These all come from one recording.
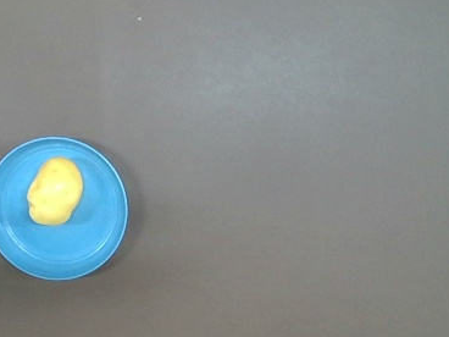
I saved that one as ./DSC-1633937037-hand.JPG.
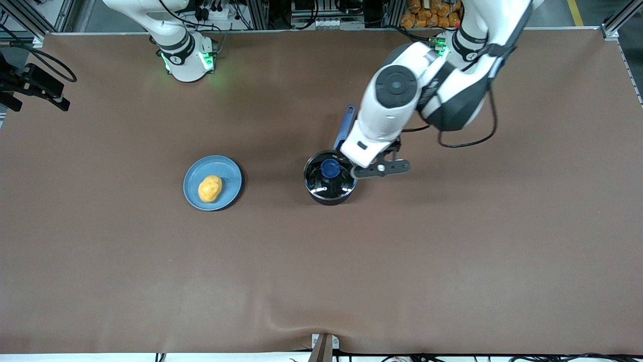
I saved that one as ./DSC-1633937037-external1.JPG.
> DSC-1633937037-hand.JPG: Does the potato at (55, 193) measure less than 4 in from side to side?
Yes.
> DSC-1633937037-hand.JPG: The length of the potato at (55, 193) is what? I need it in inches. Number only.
3.7
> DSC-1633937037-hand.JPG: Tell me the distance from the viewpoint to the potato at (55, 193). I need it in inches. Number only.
23.8
